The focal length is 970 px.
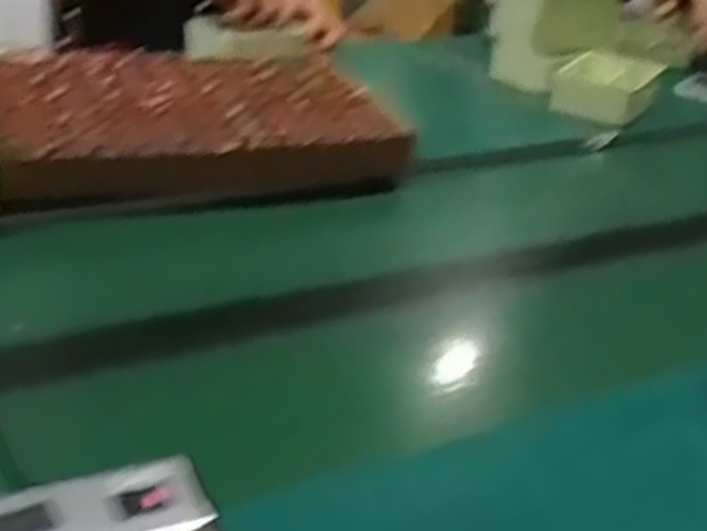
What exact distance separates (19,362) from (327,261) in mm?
301

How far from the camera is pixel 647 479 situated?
0.629 meters

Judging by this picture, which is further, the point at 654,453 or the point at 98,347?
the point at 98,347

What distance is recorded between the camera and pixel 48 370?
0.710 m

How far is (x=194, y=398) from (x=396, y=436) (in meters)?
0.170

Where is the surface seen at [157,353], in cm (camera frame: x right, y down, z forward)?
(-15.0, 6.7, 74.1)

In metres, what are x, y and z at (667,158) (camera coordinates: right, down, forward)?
(0.432, -0.146, 1.325)

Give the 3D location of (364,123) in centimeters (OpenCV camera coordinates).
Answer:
(1.1, -14.8, 100.7)

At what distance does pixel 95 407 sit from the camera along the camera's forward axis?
0.718 m

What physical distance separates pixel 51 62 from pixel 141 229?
1.175ft

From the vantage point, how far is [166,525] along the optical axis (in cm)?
35.6

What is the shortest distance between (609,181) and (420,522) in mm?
817

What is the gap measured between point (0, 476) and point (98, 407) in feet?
0.270

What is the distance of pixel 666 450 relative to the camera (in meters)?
0.634

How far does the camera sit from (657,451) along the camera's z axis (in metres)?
0.635

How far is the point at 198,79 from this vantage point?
107.7 cm

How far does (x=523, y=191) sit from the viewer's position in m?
1.294

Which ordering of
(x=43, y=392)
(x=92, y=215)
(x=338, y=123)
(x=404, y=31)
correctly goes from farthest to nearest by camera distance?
(x=404, y=31)
(x=338, y=123)
(x=92, y=215)
(x=43, y=392)

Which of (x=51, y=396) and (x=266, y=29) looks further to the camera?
(x=266, y=29)

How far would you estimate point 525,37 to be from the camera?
1.262m

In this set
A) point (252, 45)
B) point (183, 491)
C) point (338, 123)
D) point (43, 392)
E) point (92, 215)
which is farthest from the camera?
point (252, 45)

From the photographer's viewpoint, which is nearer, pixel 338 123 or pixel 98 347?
pixel 98 347

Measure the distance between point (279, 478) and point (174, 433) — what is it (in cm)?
8.8
